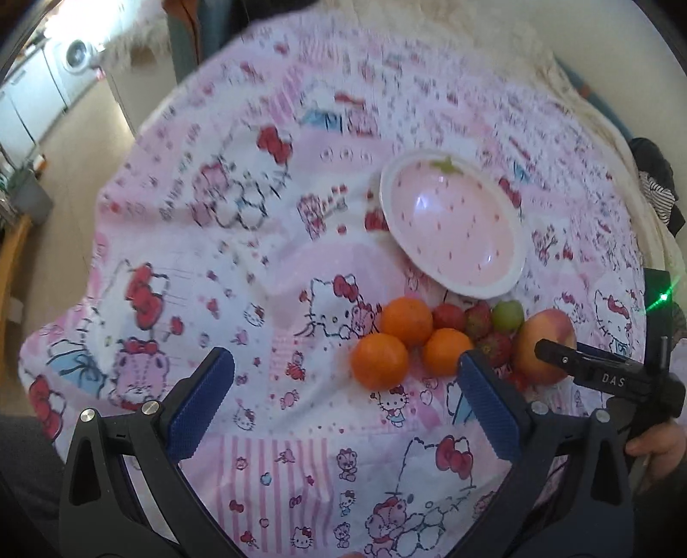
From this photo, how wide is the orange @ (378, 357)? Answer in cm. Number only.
4.2
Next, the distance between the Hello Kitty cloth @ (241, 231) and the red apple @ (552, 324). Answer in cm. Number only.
30.5
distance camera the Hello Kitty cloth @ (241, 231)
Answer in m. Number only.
0.219
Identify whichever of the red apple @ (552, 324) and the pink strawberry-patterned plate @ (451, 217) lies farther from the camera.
pink strawberry-patterned plate
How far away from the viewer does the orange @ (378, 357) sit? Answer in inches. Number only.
7.0
